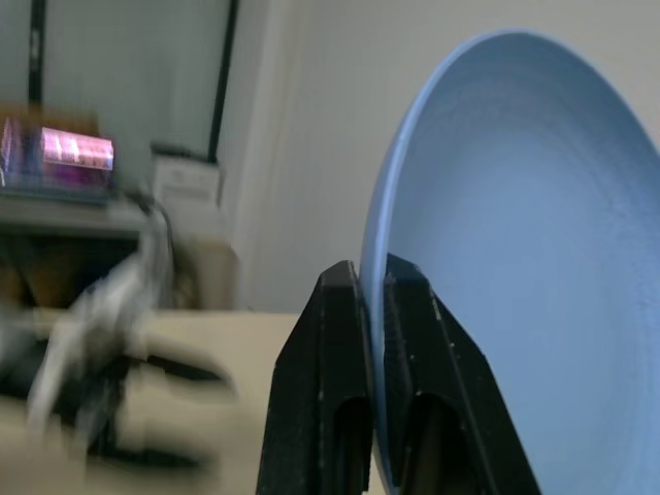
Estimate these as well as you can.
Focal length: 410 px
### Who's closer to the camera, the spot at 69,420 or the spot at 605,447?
the spot at 605,447

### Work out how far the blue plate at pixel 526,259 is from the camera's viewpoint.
14.3 cm

